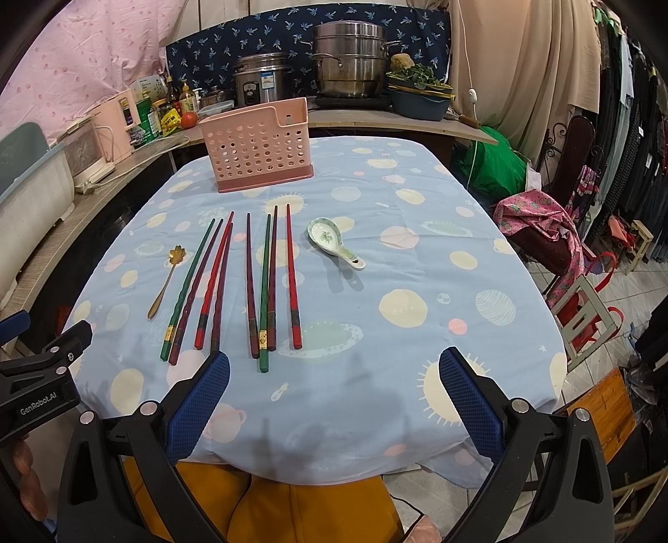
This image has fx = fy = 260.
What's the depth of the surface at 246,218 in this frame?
Approximately 36.6 centimeters.
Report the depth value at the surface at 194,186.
The camera is 47.8 centimeters from the surface at 194,186.
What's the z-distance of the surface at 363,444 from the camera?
Close to 16.3 centimeters.
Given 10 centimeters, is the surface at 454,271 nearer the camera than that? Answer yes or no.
no
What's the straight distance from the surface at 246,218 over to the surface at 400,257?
It's about 23.1 centimeters.
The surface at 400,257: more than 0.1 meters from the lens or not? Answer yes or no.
yes
